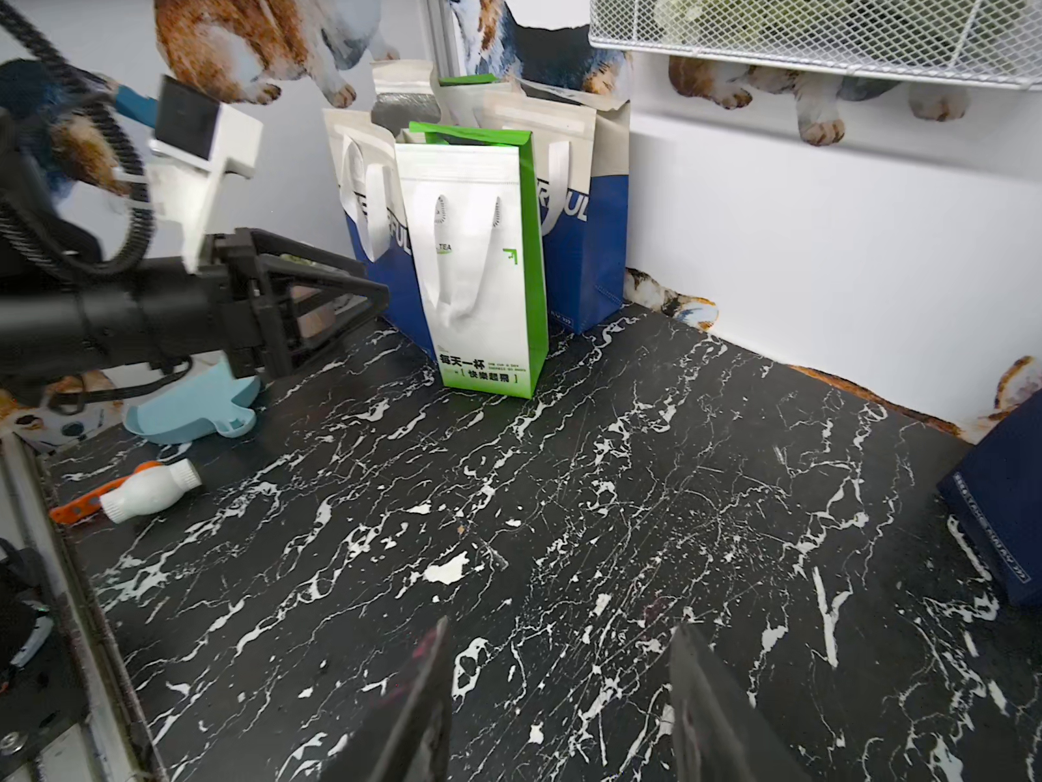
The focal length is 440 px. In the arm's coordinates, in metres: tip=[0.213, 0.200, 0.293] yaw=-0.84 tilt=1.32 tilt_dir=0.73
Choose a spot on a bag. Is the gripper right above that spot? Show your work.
Bag: at (475, 271)
Where the gripper would land: below the image
Gap right in the image ~ -0.096 m
Gap up in the image ~ 0.374 m
Image right, in the arm's axes = (cos(yaw), sin(yaw)) = (cos(-0.84), sin(-0.84)) = (0.667, -0.745)
Image up, in the arm's axes = (-sin(yaw), cos(yaw)) = (0.745, 0.667)
Move = gap right * image right + gap up * image up = -0.096 * (0.667, -0.745) + 0.374 * (0.745, 0.667) = (0.215, 0.321) m
New position = tip + move = (0.213, 0.200) + (0.215, 0.321) = (0.428, 0.521) m
Length of the move = sqrt(0.215**2 + 0.321**2) = 0.386 m
Lined up (within 0.02 m)? 0.386 >= 0.02, so no
